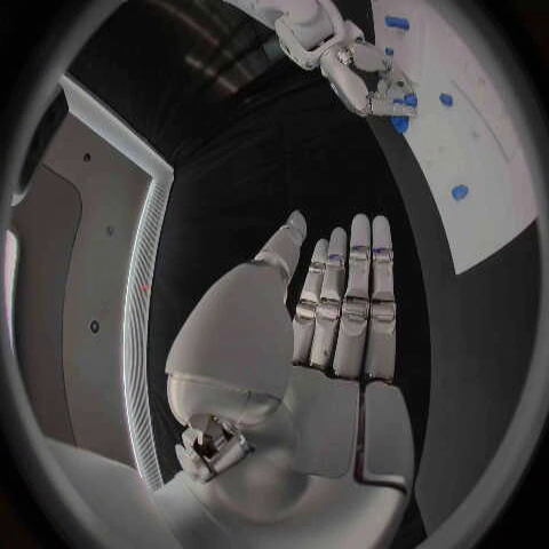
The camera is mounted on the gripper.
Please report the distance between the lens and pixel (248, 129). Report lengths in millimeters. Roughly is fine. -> approximately 1001 mm
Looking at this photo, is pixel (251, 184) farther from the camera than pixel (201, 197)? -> no
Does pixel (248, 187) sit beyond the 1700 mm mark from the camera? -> no
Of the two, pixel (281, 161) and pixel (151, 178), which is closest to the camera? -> pixel (281, 161)
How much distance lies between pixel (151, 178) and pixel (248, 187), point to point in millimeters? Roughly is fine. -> approximately 1080 mm
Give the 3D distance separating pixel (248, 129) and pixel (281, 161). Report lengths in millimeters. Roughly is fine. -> approximately 485 mm
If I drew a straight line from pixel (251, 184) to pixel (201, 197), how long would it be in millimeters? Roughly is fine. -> approximately 424 mm
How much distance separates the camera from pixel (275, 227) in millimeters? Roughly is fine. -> approximately 735 mm
